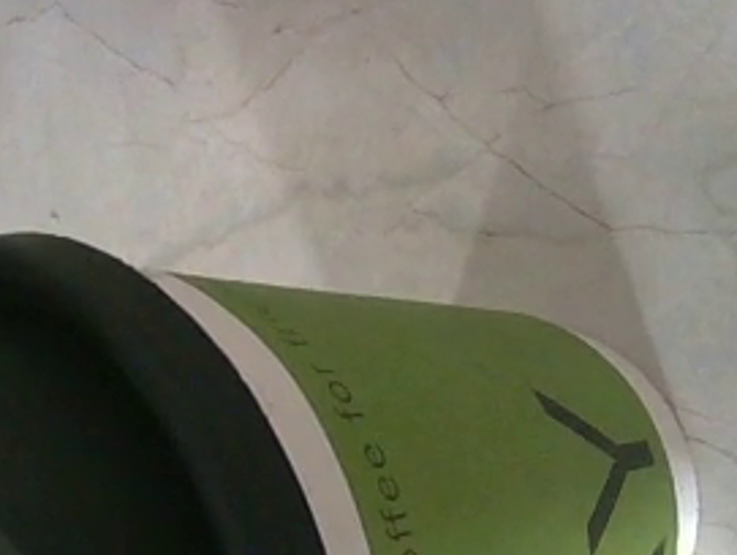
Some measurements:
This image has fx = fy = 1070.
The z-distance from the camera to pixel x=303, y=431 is 10.3 centimetres.
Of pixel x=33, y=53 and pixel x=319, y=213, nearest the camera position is pixel x=319, y=213.
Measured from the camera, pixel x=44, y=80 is 30.7 centimetres away.
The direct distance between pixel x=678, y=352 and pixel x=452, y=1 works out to 8.0 centimetres.
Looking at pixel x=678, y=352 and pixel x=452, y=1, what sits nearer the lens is pixel x=678, y=352.
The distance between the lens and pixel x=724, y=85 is 17.9 centimetres.
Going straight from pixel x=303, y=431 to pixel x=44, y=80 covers 23.4 centimetres.
